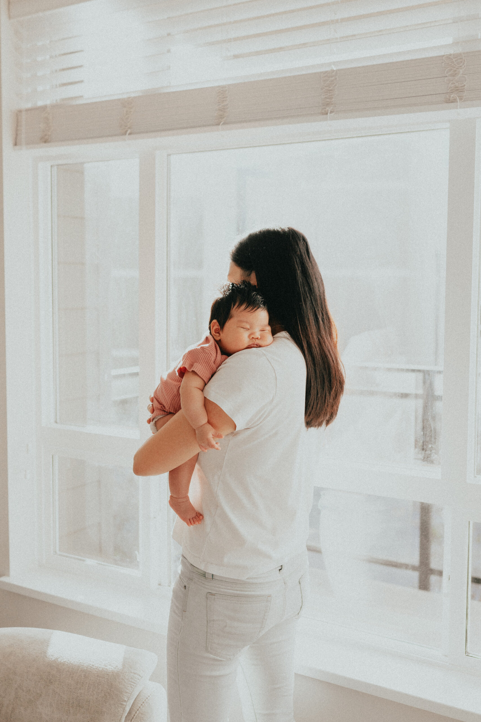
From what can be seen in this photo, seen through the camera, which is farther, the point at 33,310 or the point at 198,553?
the point at 33,310

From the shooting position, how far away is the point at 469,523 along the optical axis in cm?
156

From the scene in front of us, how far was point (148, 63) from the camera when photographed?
1.81m

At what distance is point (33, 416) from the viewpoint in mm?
2244

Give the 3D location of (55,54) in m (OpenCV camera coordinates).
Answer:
(-0.61, -1.01, 1.98)

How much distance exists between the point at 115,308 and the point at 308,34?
1047mm

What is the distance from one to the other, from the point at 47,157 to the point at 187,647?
1711mm

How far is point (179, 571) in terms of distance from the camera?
132 cm

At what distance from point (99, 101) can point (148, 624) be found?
1.65 meters

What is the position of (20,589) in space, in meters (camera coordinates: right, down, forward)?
(-0.78, 0.81, 2.14)

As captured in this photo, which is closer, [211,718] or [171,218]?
[211,718]

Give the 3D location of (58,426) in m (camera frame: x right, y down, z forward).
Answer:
(-0.68, 0.24, 2.23)

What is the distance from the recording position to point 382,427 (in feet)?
5.46

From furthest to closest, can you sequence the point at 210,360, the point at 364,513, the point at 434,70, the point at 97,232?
the point at 97,232, the point at 364,513, the point at 434,70, the point at 210,360

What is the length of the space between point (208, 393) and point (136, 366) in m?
0.98

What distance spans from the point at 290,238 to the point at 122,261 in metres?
0.97

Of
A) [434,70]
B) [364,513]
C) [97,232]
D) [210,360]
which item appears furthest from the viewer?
[97,232]

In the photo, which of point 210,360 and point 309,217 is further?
point 309,217

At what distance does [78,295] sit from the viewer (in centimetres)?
216

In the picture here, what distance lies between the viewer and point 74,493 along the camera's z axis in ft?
7.32

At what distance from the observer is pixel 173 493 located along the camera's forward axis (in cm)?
127

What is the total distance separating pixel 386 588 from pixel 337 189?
3.70 ft

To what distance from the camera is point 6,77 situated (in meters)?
2.03
